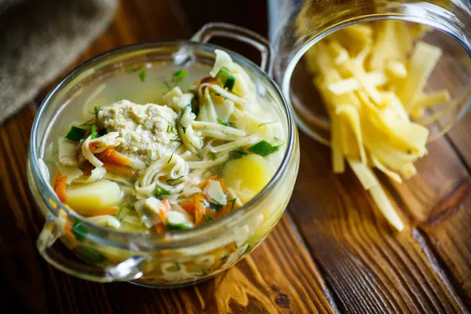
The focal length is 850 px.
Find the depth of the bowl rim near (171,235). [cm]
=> The camera is 43.9cm from the bowl rim near (171,235).
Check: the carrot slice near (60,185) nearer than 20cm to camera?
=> No.
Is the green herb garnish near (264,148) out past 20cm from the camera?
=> Yes.
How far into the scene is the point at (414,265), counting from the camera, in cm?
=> Its depth is about 53.5cm.
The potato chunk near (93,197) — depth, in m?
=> That's 0.469m.
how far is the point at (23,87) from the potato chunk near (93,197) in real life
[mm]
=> 181mm or so.
